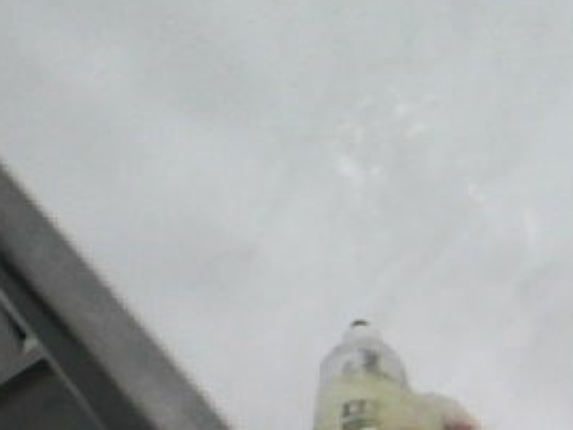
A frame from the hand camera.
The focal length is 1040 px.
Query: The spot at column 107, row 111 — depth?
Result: 35.1 centimetres.
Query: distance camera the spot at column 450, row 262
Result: 26.1 centimetres.
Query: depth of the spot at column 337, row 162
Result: 28.8 centimetres.
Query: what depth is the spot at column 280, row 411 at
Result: 28.9 centimetres.
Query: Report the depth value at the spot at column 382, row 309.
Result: 27.2 centimetres.
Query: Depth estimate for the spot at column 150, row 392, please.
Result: 31.8 centimetres.
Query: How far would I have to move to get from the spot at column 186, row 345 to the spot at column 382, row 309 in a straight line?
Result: 7.1 centimetres.
